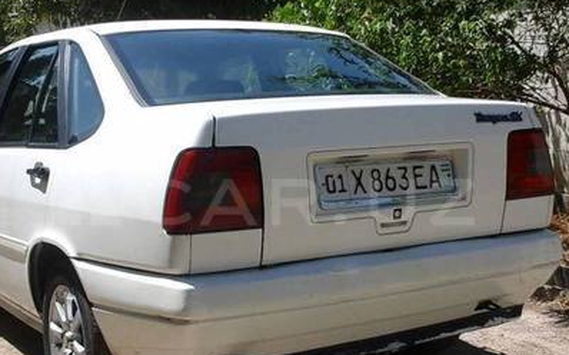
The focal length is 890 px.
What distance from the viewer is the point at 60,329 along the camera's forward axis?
3722 millimetres

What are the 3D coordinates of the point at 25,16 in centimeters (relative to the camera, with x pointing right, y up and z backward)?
(-379, 235, -1292)

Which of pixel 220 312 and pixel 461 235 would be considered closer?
pixel 220 312

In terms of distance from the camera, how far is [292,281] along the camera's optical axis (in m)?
3.06

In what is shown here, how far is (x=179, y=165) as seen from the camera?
3.01m

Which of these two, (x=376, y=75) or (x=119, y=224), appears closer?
(x=119, y=224)

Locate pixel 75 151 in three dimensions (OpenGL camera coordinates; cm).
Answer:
(-85, 11, -359)

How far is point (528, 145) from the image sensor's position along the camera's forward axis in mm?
3687

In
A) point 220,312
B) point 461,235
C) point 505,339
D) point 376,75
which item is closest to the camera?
point 220,312

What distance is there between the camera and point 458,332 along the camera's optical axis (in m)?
3.60

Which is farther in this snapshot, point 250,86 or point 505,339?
point 505,339

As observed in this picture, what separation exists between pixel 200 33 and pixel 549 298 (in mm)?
3020

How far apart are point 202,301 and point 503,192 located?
1.37 meters

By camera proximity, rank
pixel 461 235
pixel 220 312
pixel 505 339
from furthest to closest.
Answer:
pixel 505 339
pixel 461 235
pixel 220 312

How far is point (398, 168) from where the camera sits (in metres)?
3.36

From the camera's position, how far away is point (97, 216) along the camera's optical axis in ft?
10.8

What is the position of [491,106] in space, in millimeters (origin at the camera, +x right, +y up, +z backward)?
(836, 286, -3622)

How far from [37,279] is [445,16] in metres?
3.13

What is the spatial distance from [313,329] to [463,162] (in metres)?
0.91

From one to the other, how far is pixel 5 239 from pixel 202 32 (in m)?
1.33

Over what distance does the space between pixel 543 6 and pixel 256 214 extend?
11.3ft

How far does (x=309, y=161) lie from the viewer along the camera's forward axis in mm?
3168

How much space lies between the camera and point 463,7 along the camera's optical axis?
5.57 m
